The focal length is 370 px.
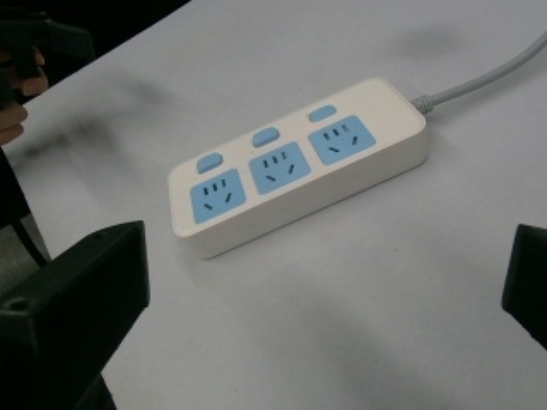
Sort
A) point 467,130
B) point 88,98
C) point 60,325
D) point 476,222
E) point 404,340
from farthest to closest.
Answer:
point 88,98, point 467,130, point 476,222, point 404,340, point 60,325

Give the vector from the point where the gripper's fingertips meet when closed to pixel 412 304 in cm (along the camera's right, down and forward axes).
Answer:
(5.6, 4.3, 7.0)

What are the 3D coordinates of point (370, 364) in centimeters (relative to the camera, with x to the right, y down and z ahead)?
(4.5, 7.5, 17.2)

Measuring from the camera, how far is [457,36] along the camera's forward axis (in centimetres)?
30.4

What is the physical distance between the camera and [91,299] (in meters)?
0.07

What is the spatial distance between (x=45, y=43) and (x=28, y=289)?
1.151 ft

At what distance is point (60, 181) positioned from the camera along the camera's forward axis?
0.36 m

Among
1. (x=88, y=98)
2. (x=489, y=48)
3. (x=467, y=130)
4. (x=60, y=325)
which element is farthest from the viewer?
(x=88, y=98)

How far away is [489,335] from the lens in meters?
0.16

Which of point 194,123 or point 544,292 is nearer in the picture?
point 544,292

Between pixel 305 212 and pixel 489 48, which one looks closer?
pixel 305 212

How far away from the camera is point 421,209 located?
0.21 metres

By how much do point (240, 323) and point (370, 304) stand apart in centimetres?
7.2

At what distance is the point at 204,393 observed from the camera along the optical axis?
0.625 feet

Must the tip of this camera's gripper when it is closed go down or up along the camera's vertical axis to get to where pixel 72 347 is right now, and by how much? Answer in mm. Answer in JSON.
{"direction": "down", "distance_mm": 19}

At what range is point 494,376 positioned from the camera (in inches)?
5.99

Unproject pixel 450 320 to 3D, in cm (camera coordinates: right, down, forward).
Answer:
(8.3, 5.4, 17.2)

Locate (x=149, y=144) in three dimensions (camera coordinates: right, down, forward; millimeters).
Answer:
(-117, -57, 355)

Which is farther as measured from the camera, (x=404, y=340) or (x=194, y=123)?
(x=194, y=123)

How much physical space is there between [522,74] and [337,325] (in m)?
0.22

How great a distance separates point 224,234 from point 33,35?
0.27 metres

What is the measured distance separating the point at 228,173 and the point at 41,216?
204 mm

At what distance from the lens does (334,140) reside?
0.23 m

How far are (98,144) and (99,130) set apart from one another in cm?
2.7

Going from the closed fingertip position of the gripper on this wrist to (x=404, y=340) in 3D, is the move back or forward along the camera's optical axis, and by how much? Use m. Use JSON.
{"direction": "forward", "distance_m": 0.061}

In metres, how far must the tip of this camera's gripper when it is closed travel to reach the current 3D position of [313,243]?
0.12

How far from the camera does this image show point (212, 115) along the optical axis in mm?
350
